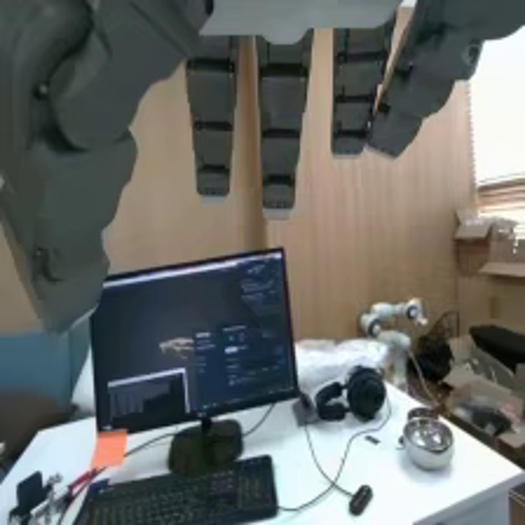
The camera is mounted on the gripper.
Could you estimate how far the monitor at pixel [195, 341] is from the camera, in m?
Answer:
About 0.892 m
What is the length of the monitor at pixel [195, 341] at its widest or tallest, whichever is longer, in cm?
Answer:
About 53.2 cm
